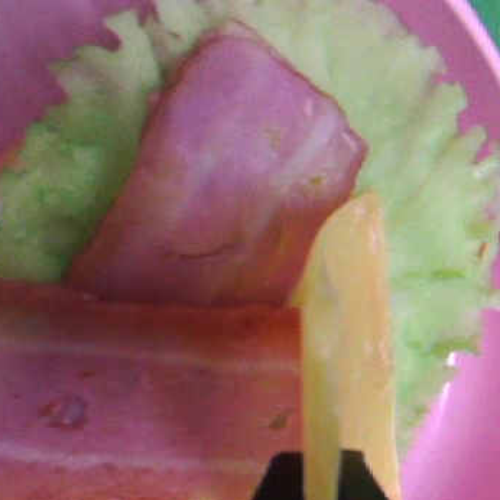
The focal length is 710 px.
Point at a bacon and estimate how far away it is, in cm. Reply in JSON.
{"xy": [252, 155], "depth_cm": 14.0}
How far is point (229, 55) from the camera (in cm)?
13.3
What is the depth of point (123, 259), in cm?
13.2
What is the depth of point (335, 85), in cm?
14.9
